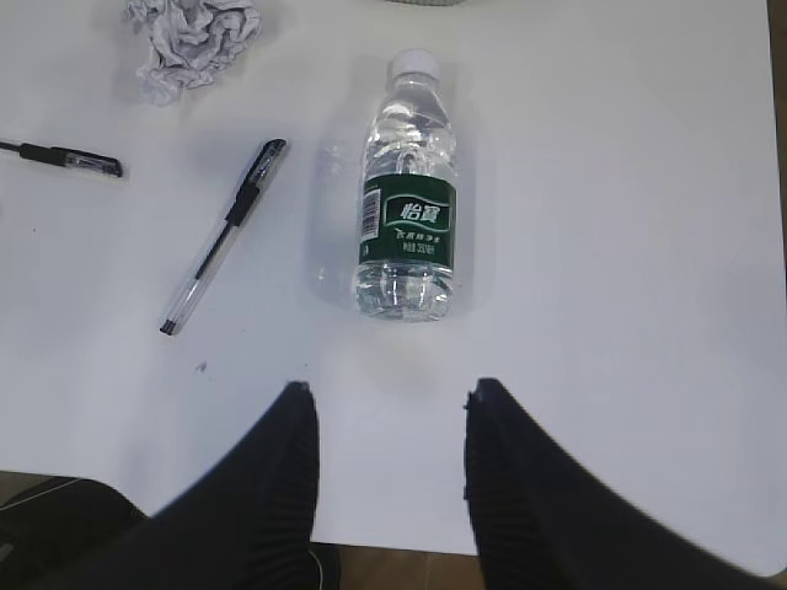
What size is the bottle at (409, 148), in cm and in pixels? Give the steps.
True size: about 17.8 cm
Edges: (401, 318), (414, 49)
Size in the image = sqrt((414 - 401)^2 + (318 - 49)^2) = 269 px
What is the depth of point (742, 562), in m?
0.378
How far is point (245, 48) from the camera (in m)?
0.437
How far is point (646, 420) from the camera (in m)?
0.395
